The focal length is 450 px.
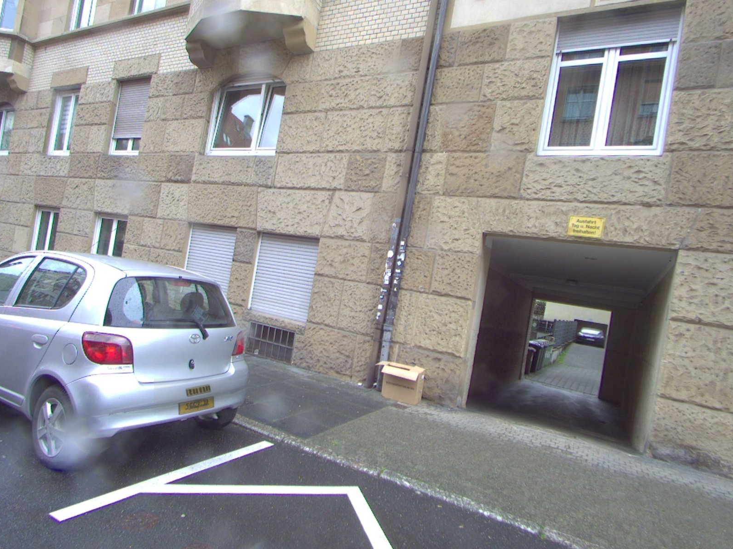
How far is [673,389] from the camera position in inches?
202

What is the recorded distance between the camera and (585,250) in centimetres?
649

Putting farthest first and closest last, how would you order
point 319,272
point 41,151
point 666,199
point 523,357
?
point 523,357 → point 41,151 → point 319,272 → point 666,199

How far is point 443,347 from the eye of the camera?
634 centimetres

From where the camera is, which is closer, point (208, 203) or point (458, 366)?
point (458, 366)

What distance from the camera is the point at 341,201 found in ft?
24.3

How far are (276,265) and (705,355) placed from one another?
6.14m

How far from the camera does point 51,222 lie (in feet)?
38.9

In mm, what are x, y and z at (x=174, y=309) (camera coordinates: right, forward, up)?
(-1658, 3821, -287)

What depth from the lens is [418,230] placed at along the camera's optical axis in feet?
22.1

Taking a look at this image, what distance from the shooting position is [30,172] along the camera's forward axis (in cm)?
1237

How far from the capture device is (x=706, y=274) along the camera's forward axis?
514 centimetres

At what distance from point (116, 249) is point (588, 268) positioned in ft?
33.4

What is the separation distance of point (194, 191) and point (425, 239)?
5084 mm

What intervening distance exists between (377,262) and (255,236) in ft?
8.45

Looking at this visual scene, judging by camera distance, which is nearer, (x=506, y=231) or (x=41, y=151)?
(x=506, y=231)

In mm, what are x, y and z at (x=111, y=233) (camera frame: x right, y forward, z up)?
(-6194, 10692, 971)

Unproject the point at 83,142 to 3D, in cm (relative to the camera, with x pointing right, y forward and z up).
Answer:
(-721, 1123, 323)

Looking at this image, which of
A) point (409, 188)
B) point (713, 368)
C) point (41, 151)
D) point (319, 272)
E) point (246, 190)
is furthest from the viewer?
point (41, 151)

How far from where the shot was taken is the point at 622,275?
8374 mm

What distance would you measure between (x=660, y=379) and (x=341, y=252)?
14.8 feet

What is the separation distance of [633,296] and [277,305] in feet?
29.2
